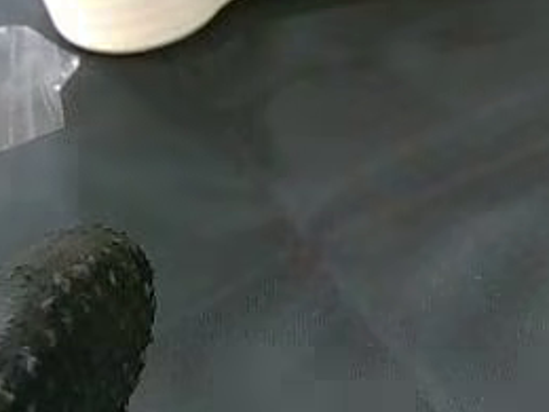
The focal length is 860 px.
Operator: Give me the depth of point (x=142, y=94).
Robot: about 22.6 cm
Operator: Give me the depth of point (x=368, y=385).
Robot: about 16.3 cm
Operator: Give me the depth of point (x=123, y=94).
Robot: about 22.7 cm
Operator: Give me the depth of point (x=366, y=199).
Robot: about 19.2 cm
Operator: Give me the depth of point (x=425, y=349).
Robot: about 16.6 cm
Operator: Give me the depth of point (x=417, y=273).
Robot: about 17.7 cm
